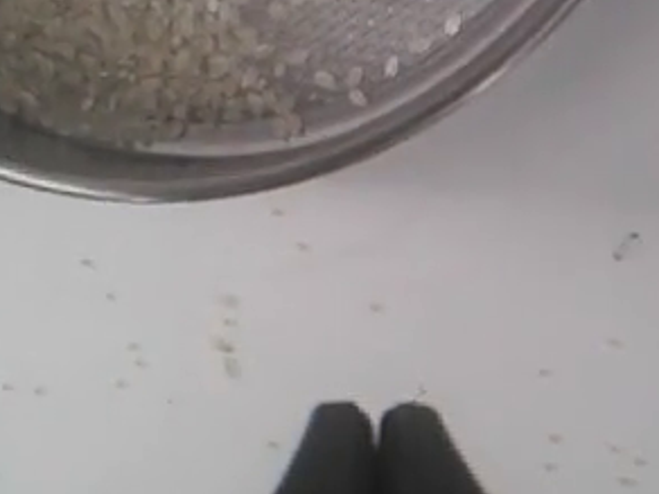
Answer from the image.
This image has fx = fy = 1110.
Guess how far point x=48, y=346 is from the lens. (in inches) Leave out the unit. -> 10.1
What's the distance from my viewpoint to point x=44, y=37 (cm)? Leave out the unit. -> 24.2
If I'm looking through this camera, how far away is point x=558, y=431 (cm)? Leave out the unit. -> 24.0
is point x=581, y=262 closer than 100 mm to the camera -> no
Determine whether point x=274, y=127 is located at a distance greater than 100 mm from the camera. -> yes
